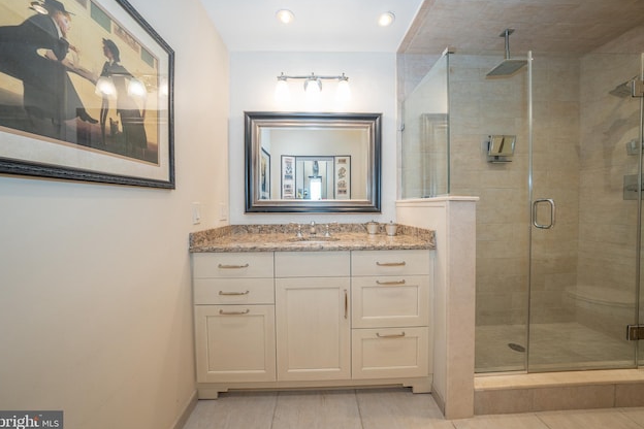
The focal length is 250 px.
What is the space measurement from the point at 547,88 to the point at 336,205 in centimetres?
197

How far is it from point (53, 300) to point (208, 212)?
1079 mm

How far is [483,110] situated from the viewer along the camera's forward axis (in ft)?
7.17

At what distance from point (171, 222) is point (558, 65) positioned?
3.11 meters

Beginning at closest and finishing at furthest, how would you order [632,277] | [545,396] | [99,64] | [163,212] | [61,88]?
[61,88] → [99,64] → [163,212] → [545,396] → [632,277]

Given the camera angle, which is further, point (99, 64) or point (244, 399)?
point (244, 399)

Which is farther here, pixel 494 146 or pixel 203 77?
pixel 494 146

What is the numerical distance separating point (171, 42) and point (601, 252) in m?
3.27

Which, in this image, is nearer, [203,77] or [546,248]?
[203,77]

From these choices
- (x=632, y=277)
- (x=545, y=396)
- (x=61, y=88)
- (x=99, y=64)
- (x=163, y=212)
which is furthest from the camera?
(x=632, y=277)

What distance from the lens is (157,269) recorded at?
1163mm

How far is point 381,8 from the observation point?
1660mm

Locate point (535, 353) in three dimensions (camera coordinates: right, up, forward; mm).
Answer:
(1412, -920, 1695)

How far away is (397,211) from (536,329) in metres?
1.42

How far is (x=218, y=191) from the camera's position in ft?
6.28

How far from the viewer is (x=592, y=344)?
1780 mm

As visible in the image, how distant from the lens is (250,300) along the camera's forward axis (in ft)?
4.94

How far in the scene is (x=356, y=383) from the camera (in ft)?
5.08

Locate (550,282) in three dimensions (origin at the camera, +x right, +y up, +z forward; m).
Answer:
(1.90, -0.56, 2.12)

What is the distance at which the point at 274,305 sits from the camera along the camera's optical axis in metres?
1.51

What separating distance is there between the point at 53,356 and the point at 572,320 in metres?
3.08

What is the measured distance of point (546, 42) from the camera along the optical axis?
201cm

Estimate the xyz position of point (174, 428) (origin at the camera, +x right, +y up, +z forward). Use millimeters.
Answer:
(-730, -1060, 1264)
